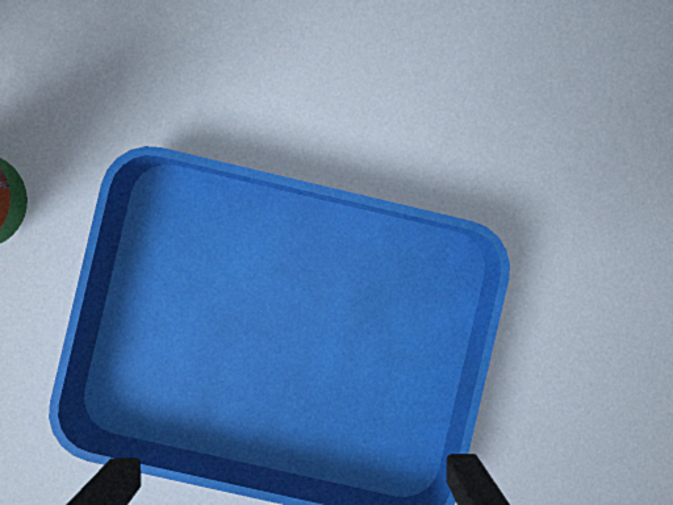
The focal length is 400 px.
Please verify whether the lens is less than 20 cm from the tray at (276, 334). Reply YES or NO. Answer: NO
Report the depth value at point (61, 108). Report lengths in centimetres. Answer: Approximately 27.9 cm
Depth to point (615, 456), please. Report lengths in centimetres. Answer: Approximately 28.7 cm
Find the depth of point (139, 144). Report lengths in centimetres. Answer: Approximately 28.0 cm
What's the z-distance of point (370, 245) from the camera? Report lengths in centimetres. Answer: Approximately 28.0 cm
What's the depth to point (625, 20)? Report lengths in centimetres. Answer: Approximately 28.6 cm
